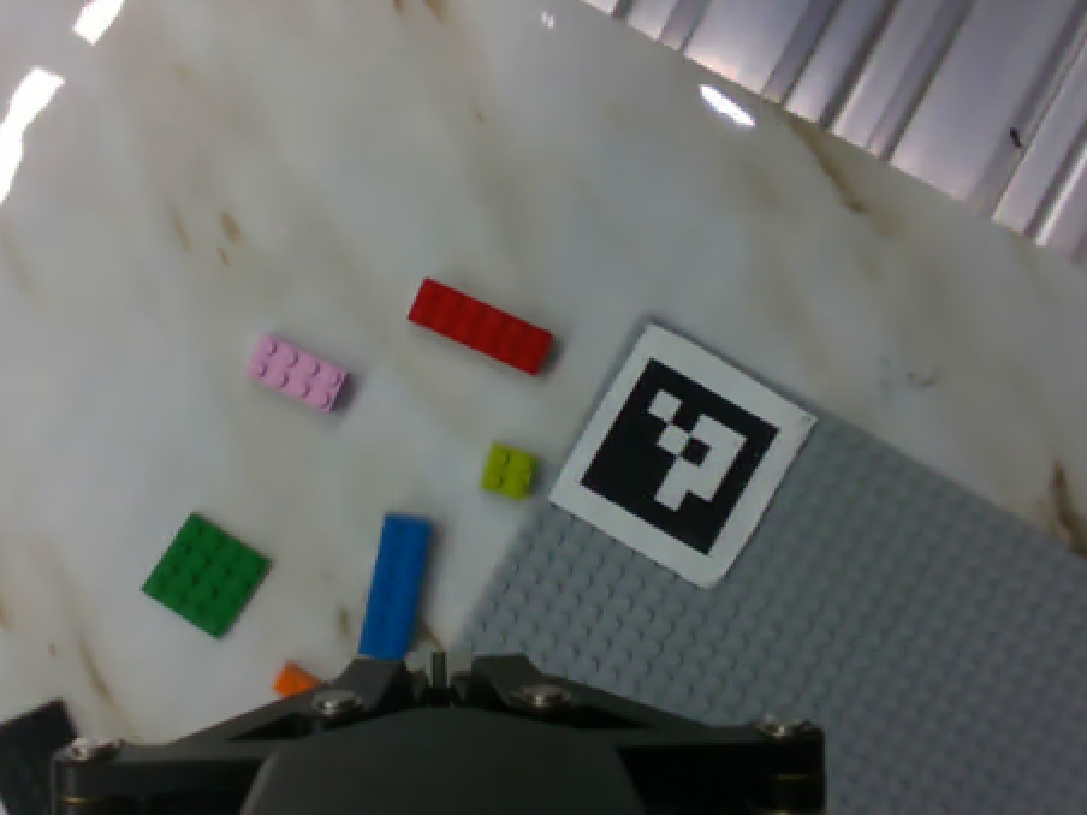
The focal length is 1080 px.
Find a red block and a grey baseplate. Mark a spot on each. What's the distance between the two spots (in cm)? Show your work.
Red block: pixel (482, 325), depth ≈ 36.8 cm
Grey baseplate: pixel (934, 647), depth ≈ 37.2 cm
Difference in the image plane ≈ 18.9 cm
Depth difference = 37.2 − 36.8 = 0.4 cm
Distance = √(difference in the image plane² + depth difference²) = √(18.9² + 0.4²) = 18.9 cm
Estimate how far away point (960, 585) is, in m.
0.371
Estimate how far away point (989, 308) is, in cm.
37.4
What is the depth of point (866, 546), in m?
0.373
